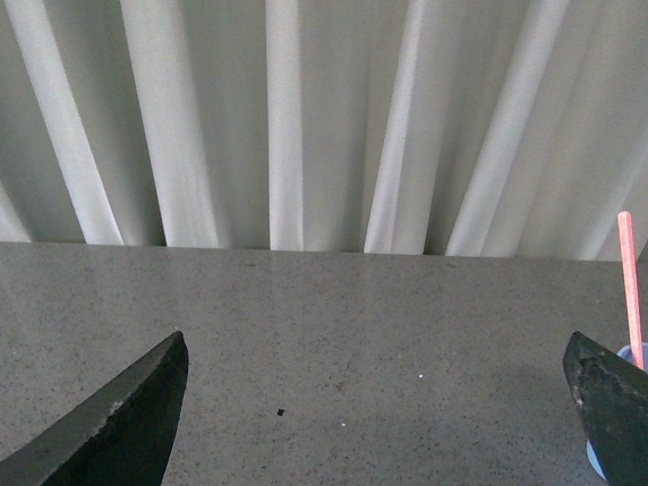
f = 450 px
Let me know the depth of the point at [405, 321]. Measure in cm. 52.3 cm
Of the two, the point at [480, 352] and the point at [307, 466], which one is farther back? The point at [480, 352]
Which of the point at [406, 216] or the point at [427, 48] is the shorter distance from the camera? The point at [427, 48]
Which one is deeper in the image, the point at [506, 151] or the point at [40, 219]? The point at [40, 219]
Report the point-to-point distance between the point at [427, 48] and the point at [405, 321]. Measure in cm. 30.0 cm
